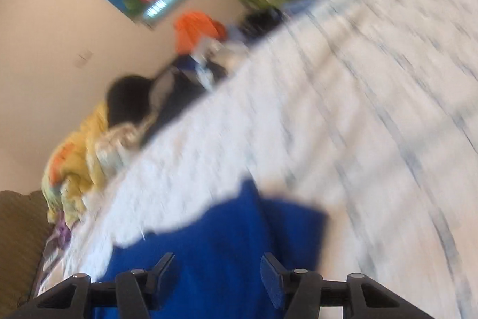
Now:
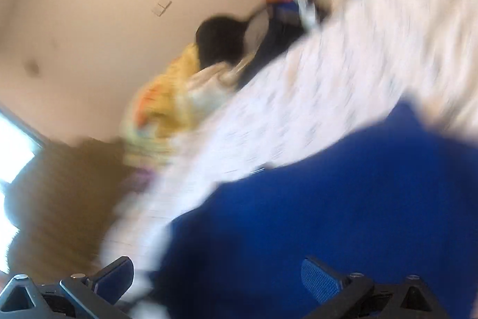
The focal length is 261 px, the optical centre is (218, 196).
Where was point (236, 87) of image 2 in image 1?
[138, 149]
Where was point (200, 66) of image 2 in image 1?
[108, 127]
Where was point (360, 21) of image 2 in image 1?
[243, 88]
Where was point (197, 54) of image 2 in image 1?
[106, 115]
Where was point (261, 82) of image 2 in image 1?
[158, 147]
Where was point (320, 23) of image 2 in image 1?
[213, 86]
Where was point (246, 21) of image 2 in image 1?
[153, 80]
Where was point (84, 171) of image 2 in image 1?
[5, 224]
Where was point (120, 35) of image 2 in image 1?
[41, 85]
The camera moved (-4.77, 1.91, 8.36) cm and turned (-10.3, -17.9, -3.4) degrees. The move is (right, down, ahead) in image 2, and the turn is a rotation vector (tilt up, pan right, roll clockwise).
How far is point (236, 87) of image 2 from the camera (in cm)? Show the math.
In image 1: (138, 149)
Lens distortion: too large to triangulate
Depth by eye ≈ 80.9 cm
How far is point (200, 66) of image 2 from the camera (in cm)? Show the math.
In image 1: (108, 127)
Lens distortion: too large to triangulate
Depth by eye ≈ 96.4 cm
